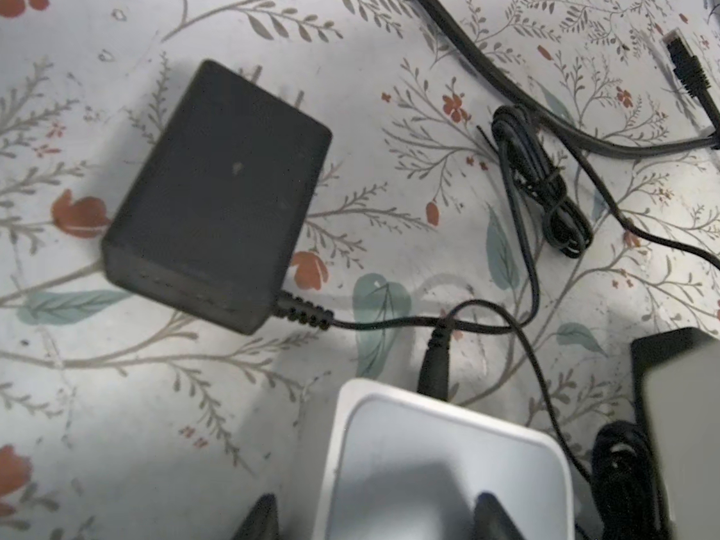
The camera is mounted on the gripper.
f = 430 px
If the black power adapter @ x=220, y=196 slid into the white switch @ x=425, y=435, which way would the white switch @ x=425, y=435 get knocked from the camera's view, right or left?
right
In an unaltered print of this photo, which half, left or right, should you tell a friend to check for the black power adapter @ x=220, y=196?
left
